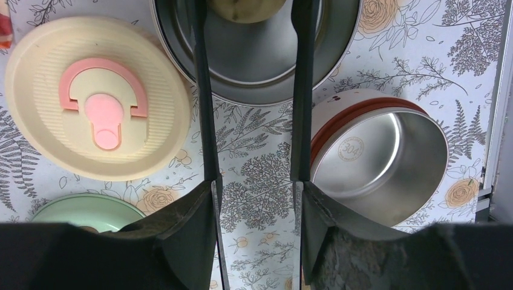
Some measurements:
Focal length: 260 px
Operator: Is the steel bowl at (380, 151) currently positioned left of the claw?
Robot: No
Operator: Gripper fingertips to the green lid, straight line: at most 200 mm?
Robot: Yes
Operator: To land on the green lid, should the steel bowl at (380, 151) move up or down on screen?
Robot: Down
